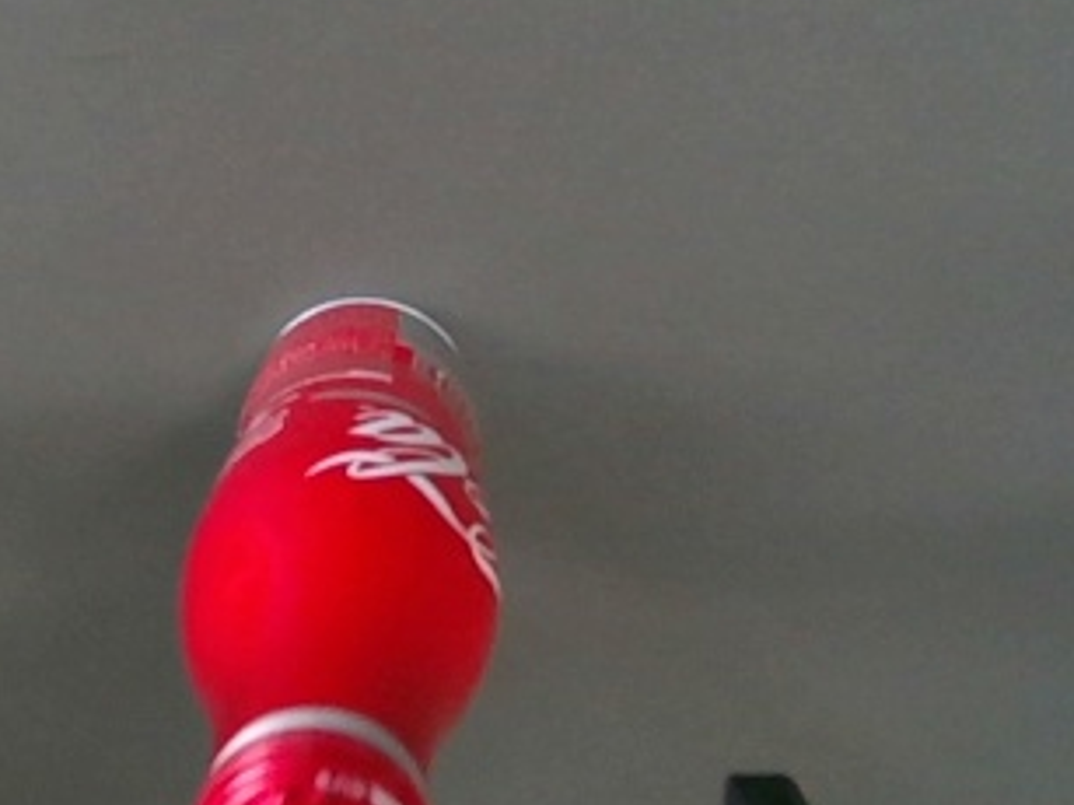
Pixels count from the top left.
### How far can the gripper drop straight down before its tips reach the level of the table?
The drop is 16.3 centimetres.

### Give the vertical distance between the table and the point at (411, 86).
Its height is 0.0 centimetres.

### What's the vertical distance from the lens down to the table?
It's 30.0 centimetres up.

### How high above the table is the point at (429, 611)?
Its height is 13.9 centimetres.

